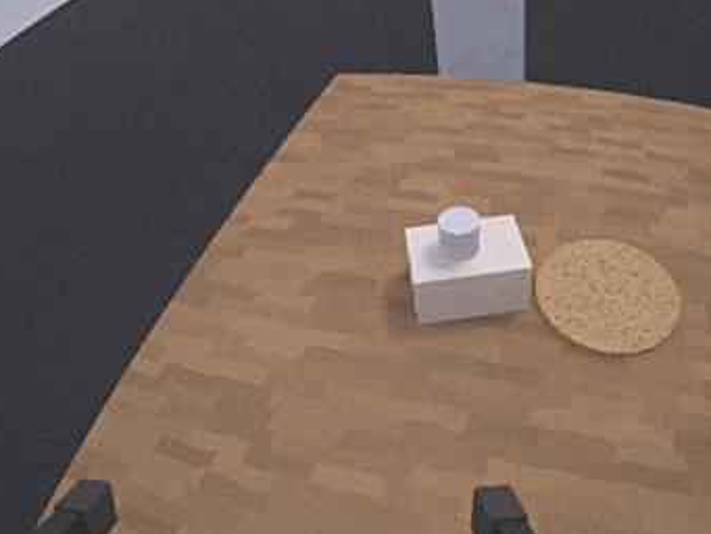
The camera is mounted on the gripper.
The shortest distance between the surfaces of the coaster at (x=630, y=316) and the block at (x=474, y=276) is 6 mm.
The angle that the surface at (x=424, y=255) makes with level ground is 0°.
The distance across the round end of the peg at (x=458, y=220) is 21 mm.
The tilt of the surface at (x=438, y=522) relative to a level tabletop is 0°.
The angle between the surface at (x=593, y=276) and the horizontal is 0°.
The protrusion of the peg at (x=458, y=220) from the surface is 19 mm.
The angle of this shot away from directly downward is 46°.
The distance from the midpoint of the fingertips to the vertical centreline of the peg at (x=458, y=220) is 180 mm.
